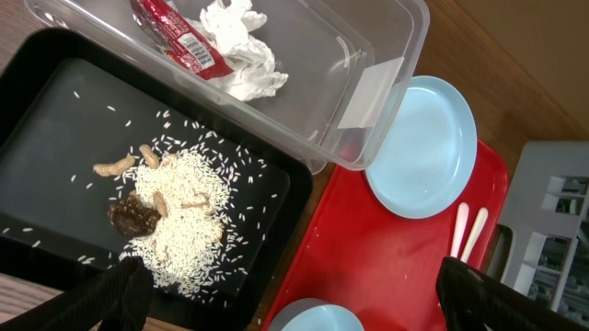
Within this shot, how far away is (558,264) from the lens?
405 mm

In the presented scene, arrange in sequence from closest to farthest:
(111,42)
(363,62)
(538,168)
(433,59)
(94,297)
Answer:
(94,297), (111,42), (363,62), (433,59), (538,168)

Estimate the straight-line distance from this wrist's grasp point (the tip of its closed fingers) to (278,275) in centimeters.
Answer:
26.1

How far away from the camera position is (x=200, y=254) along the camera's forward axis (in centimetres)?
30.5

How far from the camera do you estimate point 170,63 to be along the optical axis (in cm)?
20.5

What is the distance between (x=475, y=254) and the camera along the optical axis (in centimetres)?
45.7

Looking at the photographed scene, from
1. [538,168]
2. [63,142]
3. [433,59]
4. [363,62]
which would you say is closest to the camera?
[63,142]

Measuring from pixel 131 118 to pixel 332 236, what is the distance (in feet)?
0.838

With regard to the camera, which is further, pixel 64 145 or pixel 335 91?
pixel 335 91

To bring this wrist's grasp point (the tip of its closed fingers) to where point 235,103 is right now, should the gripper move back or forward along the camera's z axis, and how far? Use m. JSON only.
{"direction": "forward", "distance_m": 0.132}

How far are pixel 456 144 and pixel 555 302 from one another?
0.238m

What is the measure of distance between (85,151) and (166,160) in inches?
2.68

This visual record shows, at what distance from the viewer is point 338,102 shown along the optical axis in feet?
1.200

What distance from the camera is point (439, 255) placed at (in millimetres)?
437

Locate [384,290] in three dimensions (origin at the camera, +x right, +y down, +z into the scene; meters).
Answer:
(0.119, 0.166, 0.399)

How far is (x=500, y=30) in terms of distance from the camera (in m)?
0.464

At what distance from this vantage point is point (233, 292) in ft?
1.051

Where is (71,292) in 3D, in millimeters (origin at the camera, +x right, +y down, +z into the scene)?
(-52, 29, 68)

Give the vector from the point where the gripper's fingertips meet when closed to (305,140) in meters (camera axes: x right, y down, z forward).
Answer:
(0.009, -0.055, 0.147)

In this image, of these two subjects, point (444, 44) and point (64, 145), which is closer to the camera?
point (64, 145)

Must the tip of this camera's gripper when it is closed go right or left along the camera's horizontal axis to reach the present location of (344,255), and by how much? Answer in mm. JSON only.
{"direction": "right", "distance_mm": 63}

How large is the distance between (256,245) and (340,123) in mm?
165

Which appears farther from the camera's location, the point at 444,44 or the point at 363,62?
the point at 444,44

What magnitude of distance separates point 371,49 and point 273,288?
0.999 feet

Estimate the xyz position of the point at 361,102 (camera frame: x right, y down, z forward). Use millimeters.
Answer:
(71, -69, 321)

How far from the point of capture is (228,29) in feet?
0.865

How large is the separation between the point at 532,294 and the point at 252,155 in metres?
0.432
